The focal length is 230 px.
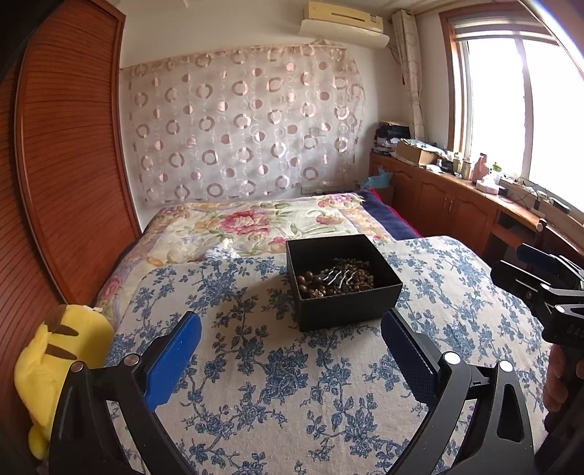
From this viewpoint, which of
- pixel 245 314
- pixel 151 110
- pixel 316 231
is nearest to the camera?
pixel 245 314

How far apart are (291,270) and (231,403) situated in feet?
0.595

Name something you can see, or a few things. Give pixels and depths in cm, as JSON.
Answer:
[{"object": "blue-flowered bedspread", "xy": [256, 384], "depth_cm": 20.4}, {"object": "black box", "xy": [347, 311], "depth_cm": 25.2}]

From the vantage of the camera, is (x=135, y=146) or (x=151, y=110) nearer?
(x=151, y=110)

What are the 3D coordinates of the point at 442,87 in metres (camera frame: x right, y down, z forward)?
(1.379, -1.469, 1.292)

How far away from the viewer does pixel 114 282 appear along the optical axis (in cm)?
64.6

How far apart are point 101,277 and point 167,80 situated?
180.6cm

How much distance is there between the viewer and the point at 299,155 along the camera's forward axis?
2043 millimetres

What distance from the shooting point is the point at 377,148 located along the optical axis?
2.050 m

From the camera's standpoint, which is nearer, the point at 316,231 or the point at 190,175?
the point at 316,231

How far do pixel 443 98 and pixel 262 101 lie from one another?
5.527 ft

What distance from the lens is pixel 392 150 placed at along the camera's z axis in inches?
73.45

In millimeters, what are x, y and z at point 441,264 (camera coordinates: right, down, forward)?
(289, 31, 366)

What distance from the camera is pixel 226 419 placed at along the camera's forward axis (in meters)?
0.166

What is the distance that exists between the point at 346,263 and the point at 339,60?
2252 millimetres

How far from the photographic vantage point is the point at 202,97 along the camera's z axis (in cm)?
156.5

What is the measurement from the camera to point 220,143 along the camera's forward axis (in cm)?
182.8

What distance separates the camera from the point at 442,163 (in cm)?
146.8
